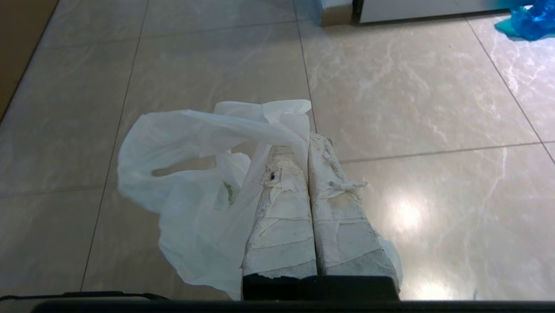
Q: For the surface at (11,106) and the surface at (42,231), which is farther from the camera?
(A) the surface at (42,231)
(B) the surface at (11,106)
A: B
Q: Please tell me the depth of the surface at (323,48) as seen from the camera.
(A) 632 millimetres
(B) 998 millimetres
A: B
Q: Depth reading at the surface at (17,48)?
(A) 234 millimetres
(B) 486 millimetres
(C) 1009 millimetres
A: C
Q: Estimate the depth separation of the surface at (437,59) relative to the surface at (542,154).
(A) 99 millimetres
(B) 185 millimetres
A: B
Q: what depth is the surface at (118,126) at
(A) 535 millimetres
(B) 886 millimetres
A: B
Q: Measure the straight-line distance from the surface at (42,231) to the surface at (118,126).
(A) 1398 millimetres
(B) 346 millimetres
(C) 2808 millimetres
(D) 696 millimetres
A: B
